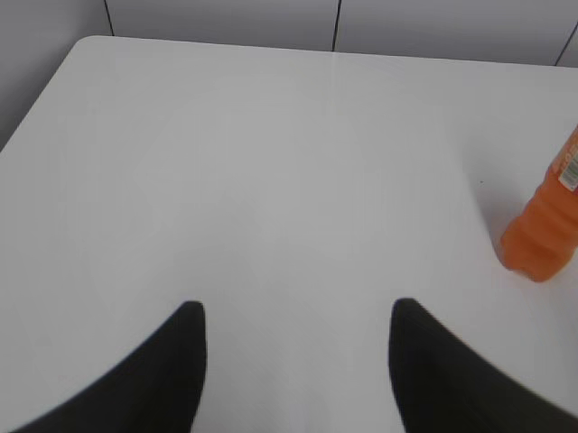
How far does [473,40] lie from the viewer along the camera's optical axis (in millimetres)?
710

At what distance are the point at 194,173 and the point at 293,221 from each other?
12.2cm

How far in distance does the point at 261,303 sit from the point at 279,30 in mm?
494

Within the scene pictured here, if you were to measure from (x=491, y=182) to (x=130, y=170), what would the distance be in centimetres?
38.7

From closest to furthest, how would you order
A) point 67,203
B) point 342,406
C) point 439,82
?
point 342,406
point 67,203
point 439,82

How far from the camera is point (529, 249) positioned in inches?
15.13

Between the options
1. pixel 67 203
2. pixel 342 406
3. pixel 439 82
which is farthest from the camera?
pixel 439 82

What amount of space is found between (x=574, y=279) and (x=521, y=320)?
7.6cm

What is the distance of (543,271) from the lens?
38.8 cm

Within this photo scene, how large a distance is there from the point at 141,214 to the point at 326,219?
17.9 cm

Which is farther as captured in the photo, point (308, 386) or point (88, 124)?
point (88, 124)

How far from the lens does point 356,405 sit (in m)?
0.318

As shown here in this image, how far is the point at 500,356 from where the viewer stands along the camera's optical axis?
1.142 feet

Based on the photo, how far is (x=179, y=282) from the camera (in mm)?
379

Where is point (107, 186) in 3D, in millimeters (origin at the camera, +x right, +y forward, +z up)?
(-184, 454, 16)

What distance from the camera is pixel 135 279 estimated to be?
380 mm

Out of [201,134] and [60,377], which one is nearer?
[60,377]

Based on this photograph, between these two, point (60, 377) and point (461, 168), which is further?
point (461, 168)

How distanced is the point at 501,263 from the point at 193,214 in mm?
291

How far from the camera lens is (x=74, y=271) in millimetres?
383

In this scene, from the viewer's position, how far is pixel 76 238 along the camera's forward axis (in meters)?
0.407

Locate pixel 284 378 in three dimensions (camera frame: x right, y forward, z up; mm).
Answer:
(-4, 329, -130)

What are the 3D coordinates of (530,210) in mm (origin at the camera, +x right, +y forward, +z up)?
(203, 377, -7)
